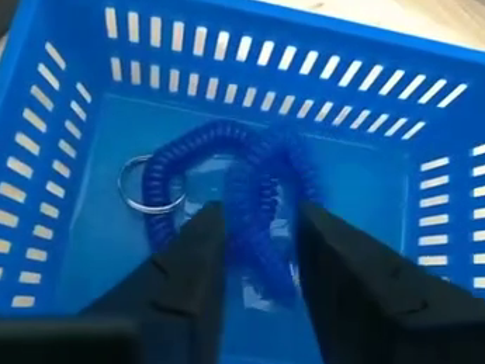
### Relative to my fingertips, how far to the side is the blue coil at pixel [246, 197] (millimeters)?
2 millimeters left

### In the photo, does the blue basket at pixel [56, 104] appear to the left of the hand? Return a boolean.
True

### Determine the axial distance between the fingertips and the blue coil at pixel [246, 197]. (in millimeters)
50 millimeters

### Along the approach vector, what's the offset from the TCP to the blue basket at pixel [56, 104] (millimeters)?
39 millimeters

